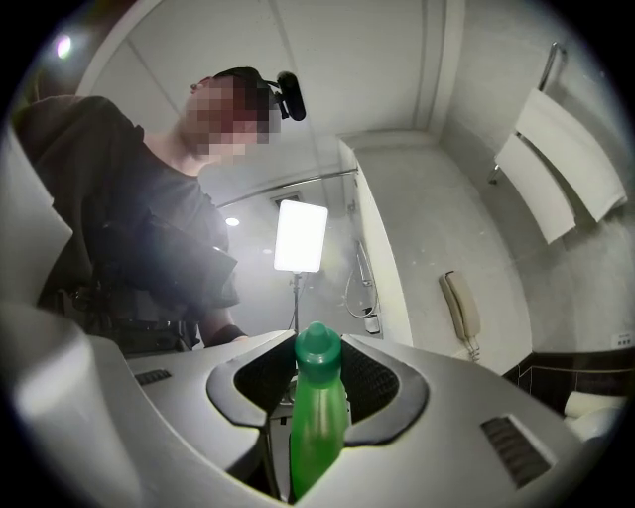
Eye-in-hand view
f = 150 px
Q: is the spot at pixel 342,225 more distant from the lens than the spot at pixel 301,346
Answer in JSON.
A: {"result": true}
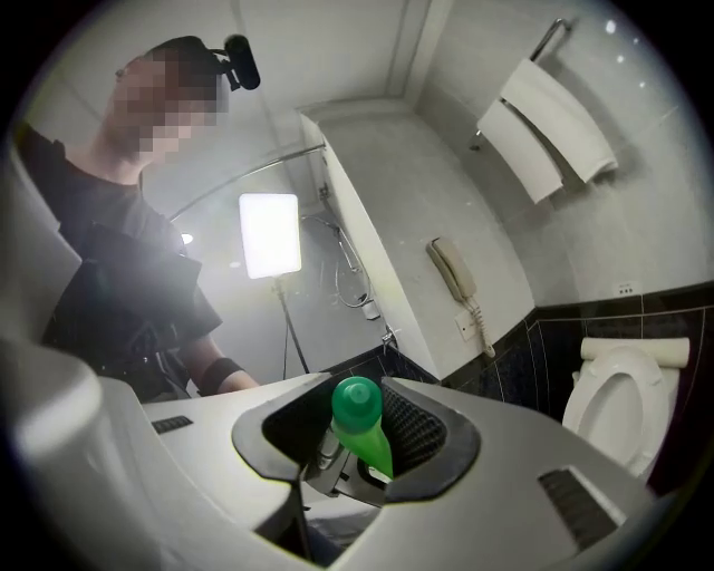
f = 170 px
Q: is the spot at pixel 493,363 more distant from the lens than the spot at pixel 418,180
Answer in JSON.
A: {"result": false}
